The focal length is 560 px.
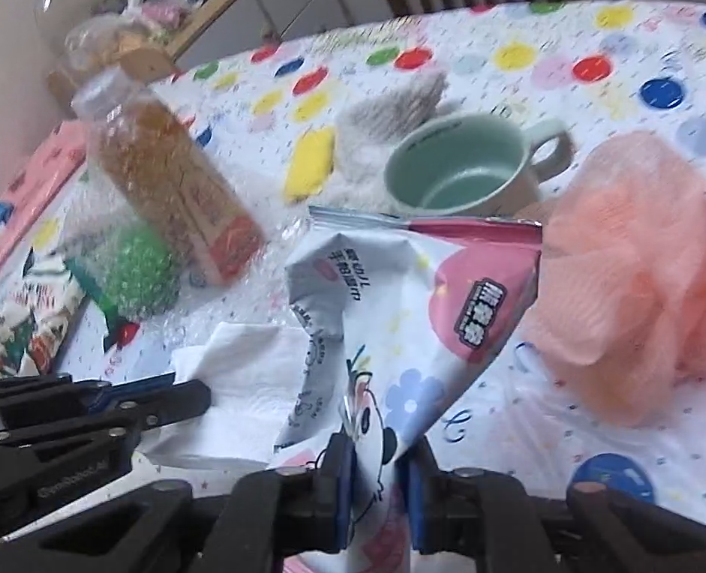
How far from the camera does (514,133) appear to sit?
29.7 centimetres

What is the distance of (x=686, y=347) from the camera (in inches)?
8.41

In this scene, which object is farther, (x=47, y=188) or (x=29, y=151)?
(x=29, y=151)

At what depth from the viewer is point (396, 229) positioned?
0.407ft

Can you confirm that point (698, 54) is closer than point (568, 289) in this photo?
No

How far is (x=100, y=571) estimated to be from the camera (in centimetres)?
6.3

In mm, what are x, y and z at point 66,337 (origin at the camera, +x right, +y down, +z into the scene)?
(-277, 45, 489)

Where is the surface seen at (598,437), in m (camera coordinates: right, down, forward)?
(0.117, 0.072, 0.242)

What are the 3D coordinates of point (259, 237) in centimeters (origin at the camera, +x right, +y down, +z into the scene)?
(-7.4, -3.9, 43.6)

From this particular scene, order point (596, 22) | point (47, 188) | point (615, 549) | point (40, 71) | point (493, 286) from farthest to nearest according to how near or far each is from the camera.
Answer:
1. point (40, 71)
2. point (47, 188)
3. point (596, 22)
4. point (493, 286)
5. point (615, 549)

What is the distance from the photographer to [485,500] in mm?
93

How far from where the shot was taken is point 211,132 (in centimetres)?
61.8

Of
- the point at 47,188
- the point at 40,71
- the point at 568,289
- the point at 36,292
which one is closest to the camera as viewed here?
the point at 568,289

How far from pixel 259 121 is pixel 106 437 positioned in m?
0.459

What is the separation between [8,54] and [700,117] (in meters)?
1.112

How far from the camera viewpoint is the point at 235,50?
3.137 feet

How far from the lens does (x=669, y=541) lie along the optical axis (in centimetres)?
7.3

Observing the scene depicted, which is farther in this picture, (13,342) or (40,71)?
(40,71)

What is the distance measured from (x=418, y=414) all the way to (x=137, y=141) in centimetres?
29.9

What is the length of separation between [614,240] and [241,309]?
26.9 cm

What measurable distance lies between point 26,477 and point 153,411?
73 millimetres

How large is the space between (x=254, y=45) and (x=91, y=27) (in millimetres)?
328

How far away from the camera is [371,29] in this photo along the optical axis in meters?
0.623
